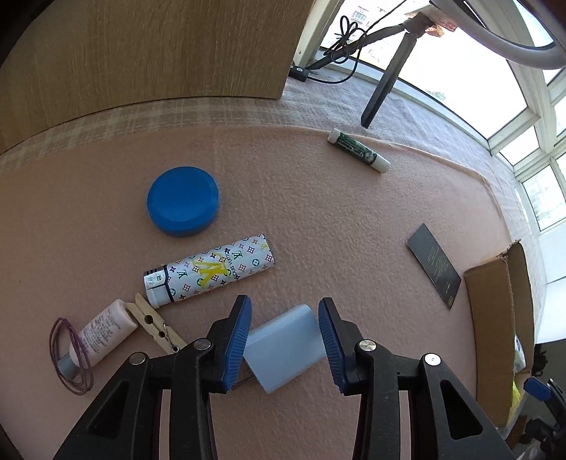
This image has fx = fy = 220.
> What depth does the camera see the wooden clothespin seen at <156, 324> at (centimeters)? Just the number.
10.2
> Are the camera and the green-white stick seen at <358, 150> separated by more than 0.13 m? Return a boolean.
true
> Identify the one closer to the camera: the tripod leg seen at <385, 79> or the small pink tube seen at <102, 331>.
small pink tube
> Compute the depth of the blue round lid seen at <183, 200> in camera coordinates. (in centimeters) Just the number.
13.4
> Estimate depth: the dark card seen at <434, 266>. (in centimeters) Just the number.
19.6
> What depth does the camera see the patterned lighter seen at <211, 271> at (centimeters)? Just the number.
12.4
